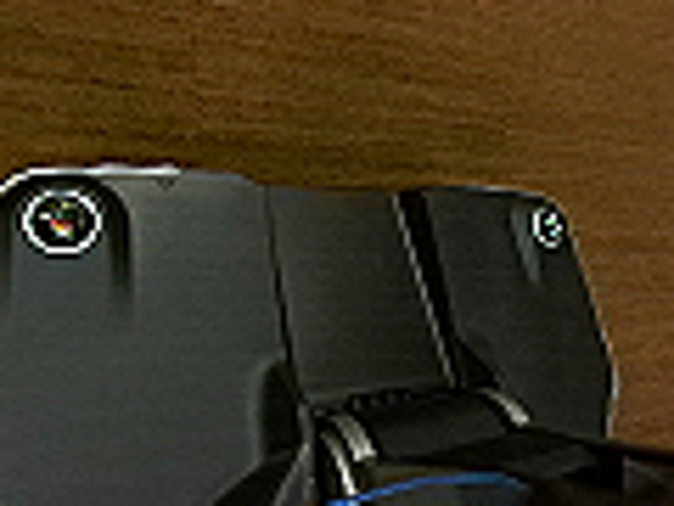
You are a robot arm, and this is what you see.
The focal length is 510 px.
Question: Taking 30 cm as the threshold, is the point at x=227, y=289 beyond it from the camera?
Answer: yes

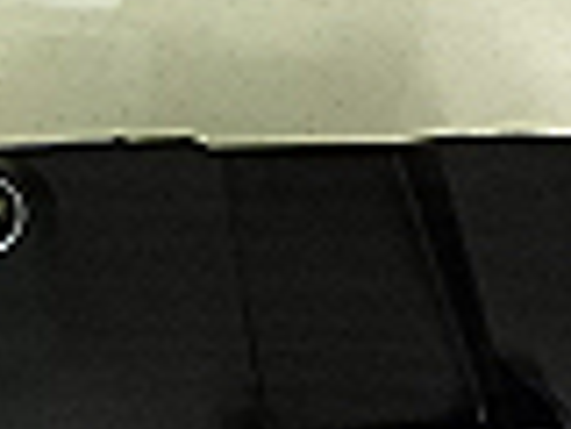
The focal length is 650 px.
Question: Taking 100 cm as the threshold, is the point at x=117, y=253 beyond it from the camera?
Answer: no

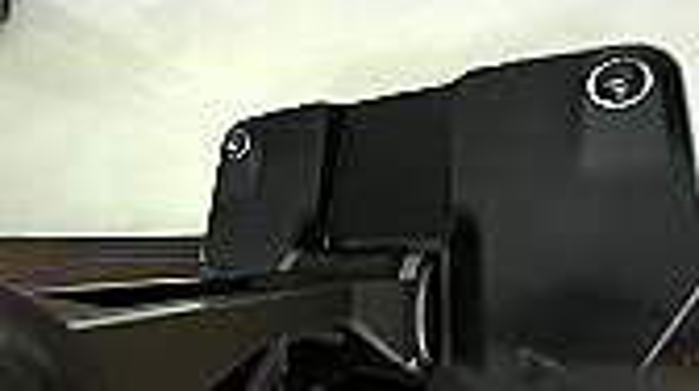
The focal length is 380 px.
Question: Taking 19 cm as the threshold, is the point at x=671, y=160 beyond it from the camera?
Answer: yes

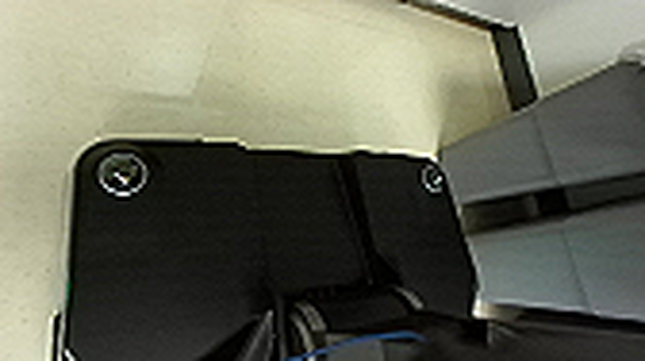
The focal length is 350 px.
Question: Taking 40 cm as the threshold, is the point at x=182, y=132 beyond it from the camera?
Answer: yes

